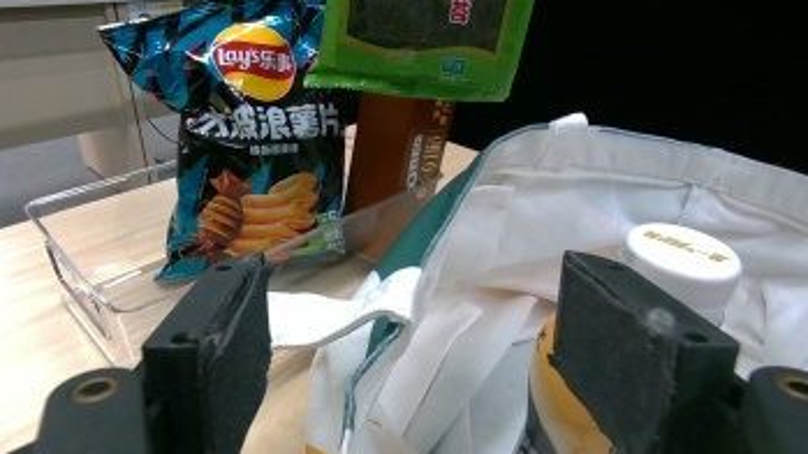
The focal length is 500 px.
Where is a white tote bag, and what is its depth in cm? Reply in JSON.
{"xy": [693, 204], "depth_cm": 31.7}
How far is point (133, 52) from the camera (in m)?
0.322
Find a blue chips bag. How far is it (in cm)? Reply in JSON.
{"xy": [253, 135], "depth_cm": 32.5}
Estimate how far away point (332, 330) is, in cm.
17.4
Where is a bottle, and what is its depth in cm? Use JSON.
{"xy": [681, 260], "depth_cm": 13.3}
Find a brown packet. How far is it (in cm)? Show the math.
Position in the image: (392, 147)
Edge pixels: (355, 150), (442, 163)
Size in pixels = √((442 - 355)² + (163 - 150)²) = 88 px
True size ≈ 6.6 cm
Depth = focal length · true size / size in pixels = 500 · 6.6 / 88 = 37.5 cm
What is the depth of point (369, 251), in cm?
40.8
